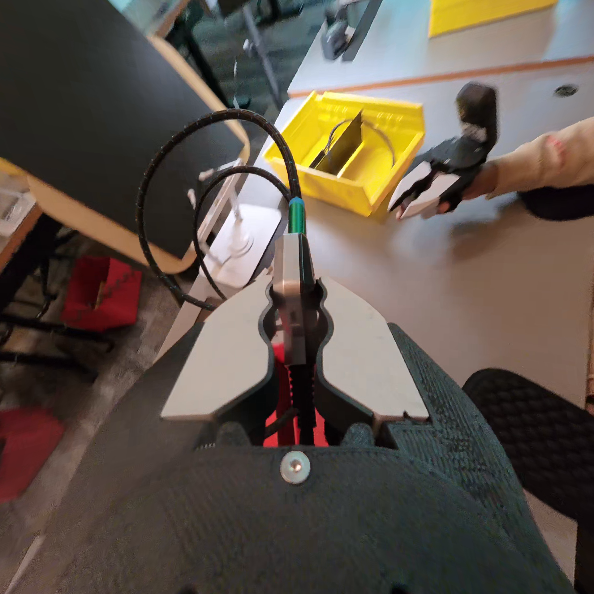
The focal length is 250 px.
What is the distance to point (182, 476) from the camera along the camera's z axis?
48 mm

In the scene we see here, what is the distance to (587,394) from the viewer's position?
35.3cm

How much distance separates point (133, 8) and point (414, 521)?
2836 mm

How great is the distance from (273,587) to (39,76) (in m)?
0.55

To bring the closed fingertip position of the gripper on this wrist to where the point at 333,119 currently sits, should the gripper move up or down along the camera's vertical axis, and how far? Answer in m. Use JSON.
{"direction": "up", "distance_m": 0.443}

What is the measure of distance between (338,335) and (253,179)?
0.75m

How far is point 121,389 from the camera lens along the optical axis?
1514mm

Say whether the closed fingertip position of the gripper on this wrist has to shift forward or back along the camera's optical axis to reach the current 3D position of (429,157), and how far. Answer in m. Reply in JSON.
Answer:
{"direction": "forward", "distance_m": 0.263}

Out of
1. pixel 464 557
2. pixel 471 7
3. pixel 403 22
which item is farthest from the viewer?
pixel 403 22

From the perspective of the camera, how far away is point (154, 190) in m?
0.42

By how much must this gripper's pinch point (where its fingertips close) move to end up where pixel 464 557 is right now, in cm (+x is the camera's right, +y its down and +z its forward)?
(2.7, 5.0, -10.5)

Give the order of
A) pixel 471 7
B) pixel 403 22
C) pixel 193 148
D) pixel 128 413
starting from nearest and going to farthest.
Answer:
pixel 128 413, pixel 193 148, pixel 471 7, pixel 403 22

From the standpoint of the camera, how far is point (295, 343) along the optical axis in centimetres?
12.3

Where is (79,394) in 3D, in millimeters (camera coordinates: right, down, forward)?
(-1401, 628, 1609)

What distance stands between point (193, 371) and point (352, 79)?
3.112 feet

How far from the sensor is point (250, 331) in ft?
0.29

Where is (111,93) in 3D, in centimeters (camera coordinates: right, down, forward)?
(-27.9, -30.6, 37.5)

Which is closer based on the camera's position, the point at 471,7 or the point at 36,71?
the point at 36,71

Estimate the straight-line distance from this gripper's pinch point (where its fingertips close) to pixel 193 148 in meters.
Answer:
0.45

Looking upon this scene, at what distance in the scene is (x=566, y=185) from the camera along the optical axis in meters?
0.41

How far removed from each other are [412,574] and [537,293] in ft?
1.71

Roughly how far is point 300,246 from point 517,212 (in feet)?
1.76

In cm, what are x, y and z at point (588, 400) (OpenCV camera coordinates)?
(41.5, 14.8, 35.4)

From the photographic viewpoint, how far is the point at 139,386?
2.74 inches

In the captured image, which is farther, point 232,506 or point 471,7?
point 471,7

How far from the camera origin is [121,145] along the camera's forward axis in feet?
1.27

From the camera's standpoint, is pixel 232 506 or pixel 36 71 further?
pixel 36 71
